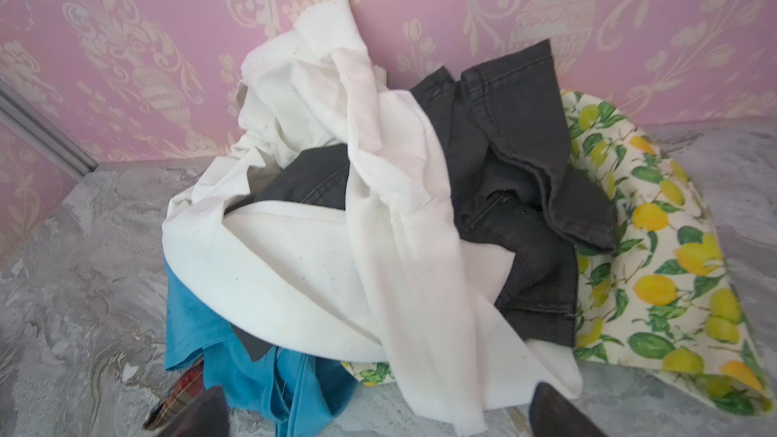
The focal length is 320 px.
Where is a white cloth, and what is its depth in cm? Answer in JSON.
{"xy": [359, 283], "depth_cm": 23.4}
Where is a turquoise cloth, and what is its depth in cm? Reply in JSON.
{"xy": [298, 388], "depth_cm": 23.3}
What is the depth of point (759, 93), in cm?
35.3
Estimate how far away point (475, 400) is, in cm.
21.7
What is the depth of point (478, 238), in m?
0.29
